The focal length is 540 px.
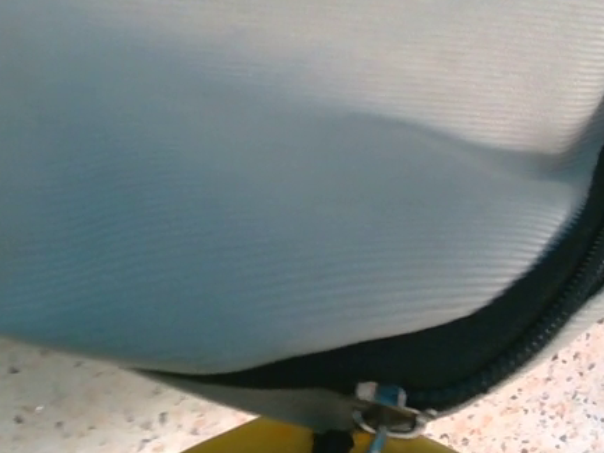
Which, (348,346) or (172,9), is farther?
(172,9)

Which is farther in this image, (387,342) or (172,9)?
(172,9)

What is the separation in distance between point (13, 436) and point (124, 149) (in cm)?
7.1

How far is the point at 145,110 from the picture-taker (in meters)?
0.103

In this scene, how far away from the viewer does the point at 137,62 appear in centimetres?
10.7

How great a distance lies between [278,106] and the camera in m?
0.108

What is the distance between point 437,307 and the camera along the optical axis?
0.082m

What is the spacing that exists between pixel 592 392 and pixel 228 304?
0.506ft

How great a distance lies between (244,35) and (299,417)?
0.075 m

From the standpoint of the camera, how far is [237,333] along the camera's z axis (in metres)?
0.080

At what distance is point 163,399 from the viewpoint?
13.1 centimetres

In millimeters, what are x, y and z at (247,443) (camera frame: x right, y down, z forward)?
(-8, 30, 75)

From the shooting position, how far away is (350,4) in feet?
0.377

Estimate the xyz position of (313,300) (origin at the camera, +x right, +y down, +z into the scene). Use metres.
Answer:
(0.002, 0.011, 0.081)

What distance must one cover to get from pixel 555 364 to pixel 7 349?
0.519 ft

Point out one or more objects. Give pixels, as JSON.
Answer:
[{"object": "dark zipper", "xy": [594, 268]}, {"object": "bag", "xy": [285, 112]}]

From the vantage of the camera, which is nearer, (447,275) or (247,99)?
(447,275)

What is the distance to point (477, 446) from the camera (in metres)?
0.163
